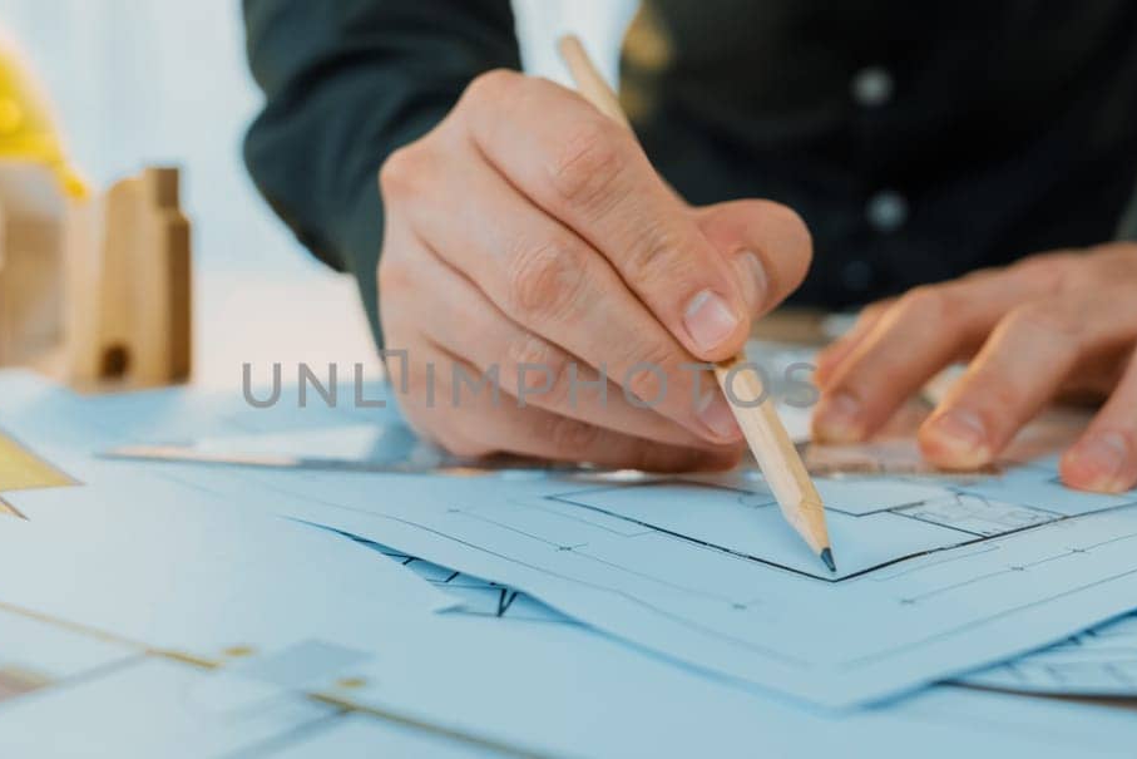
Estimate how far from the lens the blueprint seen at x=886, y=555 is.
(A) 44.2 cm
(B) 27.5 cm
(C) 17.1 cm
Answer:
A
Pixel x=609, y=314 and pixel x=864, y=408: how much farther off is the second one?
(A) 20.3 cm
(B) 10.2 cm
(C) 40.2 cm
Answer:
B
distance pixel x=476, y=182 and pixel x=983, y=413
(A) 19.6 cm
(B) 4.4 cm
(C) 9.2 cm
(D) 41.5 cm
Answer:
A
